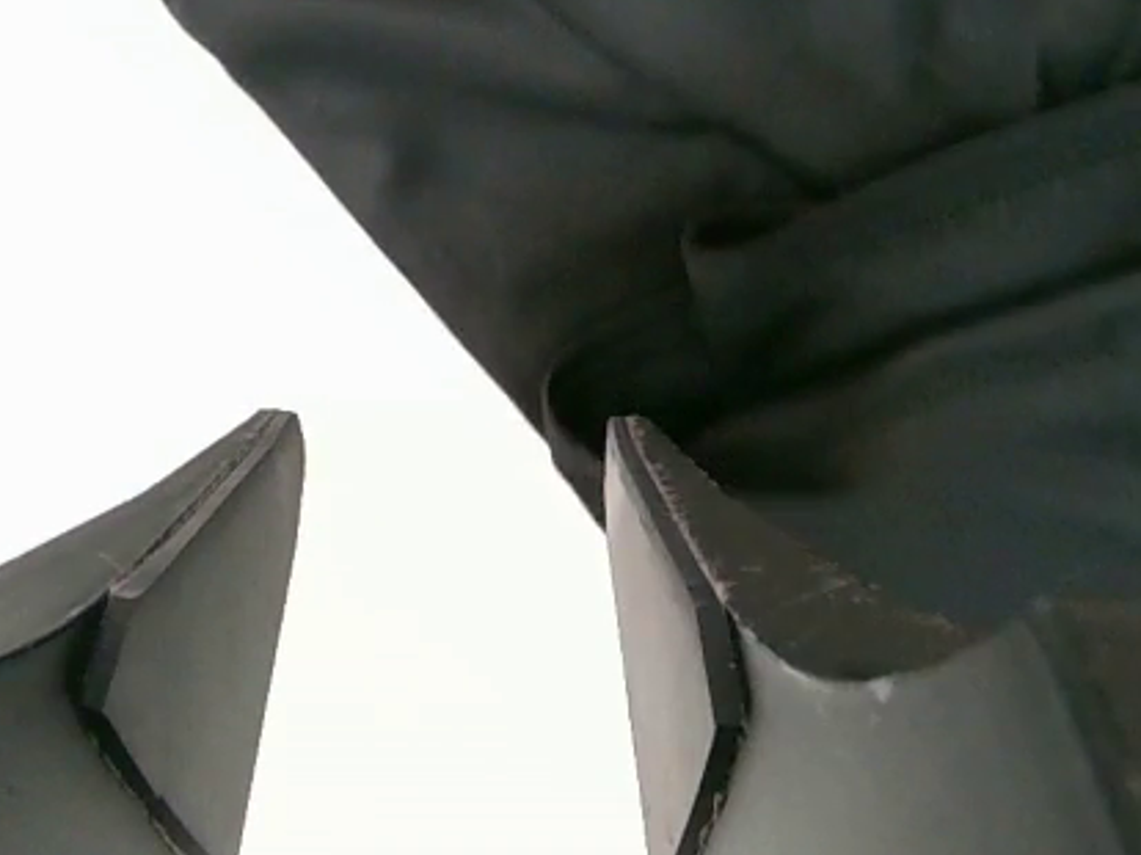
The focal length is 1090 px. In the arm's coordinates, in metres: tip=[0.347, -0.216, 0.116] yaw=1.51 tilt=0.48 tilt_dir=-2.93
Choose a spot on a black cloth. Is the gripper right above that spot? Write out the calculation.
Black cloth: at (841, 51)
Where the gripper would land: (527, 216)
Gap right in the picture ≈ 0.061 m
Gap up in the picture ≈ 0.039 m
Picture right, in the arm's axes = (cos(yaw), sin(yaw)) = (cos(1.51), sin(1.51)) = (0.061, 0.998)
Picture up, in the arm's axes = (-sin(yaw), cos(yaw)) = (-0.998, 0.061)
Move = gap right · picture right + gap up · picture up = 0.061 · (0.061, 0.998) + 0.039 · (-0.998, 0.061) = (-0.035, 0.063) m
Target = tip + move = (0.347, -0.216) + (-0.035, 0.063) = (0.312, -0.153) m
Distance to move = √((-0.035)² + 0.063²) = 0.072 m
Lined up (within 0.02 m)? 0.072 ≥ 0.02, so no
